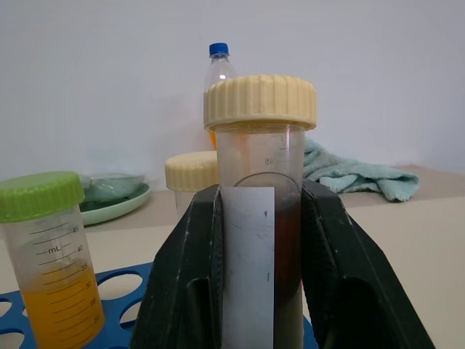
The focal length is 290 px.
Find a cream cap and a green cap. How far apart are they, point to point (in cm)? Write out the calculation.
Cream cap: pixel (254, 97), depth: about 7.1 cm
Green cap: pixel (33, 196), depth: about 10.8 cm
Offset in the image plane: about 8.5 cm
Depth offset = 10.8 - 7.1 = 3.7 cm
Straight-line distance = sqrt(offset in the image plane^2 + depth offset^2) = sqrt(8.5^2 + 3.7^2) = 9.3 cm
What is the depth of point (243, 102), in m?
0.072
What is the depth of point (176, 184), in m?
0.129
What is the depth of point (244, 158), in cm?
7.7
